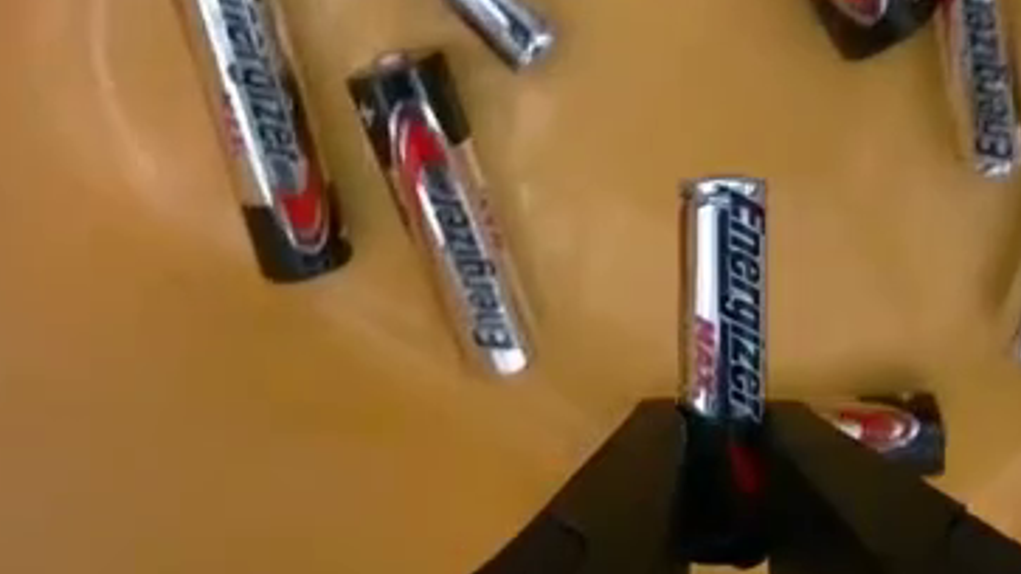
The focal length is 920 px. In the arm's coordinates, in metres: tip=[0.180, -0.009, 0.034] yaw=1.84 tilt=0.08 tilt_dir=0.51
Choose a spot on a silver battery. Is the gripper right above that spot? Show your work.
Silver battery: pixel (721, 294)
Spot straight below the gripper: (722, 447)
Offset right in the picture ≈ 0.000 m
Offset up in the picture ≈ 0.021 m
Picture right, in the arm's axes = (cos(yaw), sin(yaw)) = (cos(1.84), sin(1.84)) = (-0.266, 0.964)
Picture up, in the arm's axes = (-sin(yaw), cos(yaw)) = (-0.964, -0.266)
Move = offset right * picture right + offset up * picture up = 0.000 * (-0.266, 0.964) + 0.021 * (-0.964, -0.266) = (-0.020, -0.006) m
Target = tip + move = (0.180, -0.009) + (-0.020, -0.006) = (0.160, -0.015) m
Distance to move = sqrt((-0.020)^2 + (-0.006)^2) = 0.021 m
Lined up (within 0.02 m)? 0.021 >= 0.02, so no
